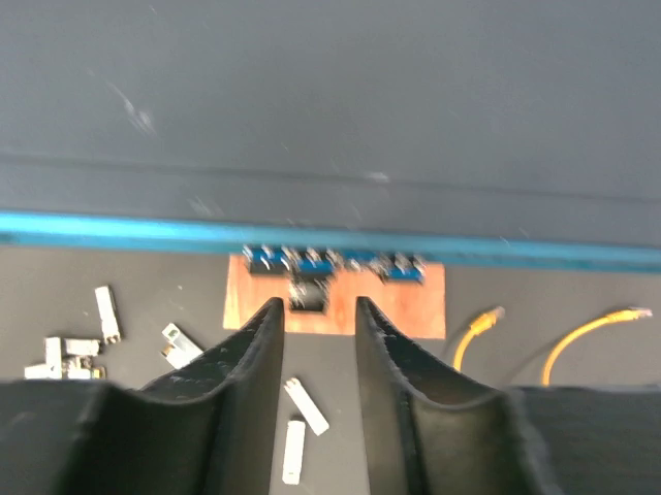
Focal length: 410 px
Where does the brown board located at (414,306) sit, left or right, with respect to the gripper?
right

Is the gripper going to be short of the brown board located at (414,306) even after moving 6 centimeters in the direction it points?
yes

